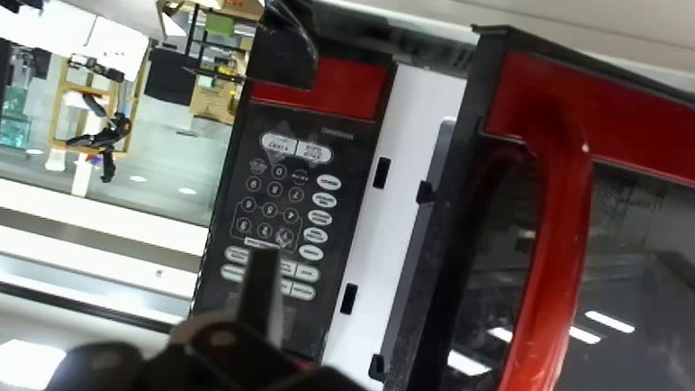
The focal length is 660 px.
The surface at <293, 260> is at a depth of 0.468 m.
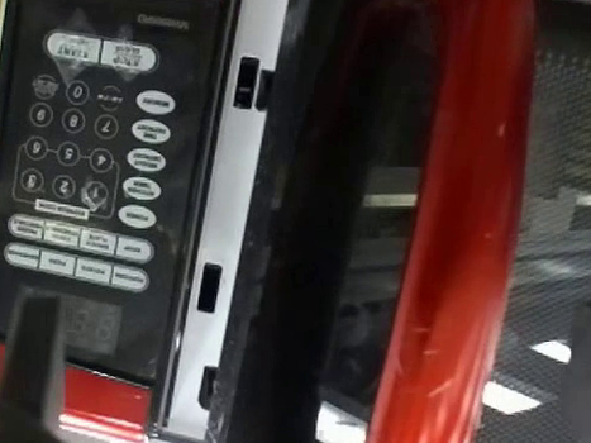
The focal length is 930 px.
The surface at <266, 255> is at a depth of 0.256 m.
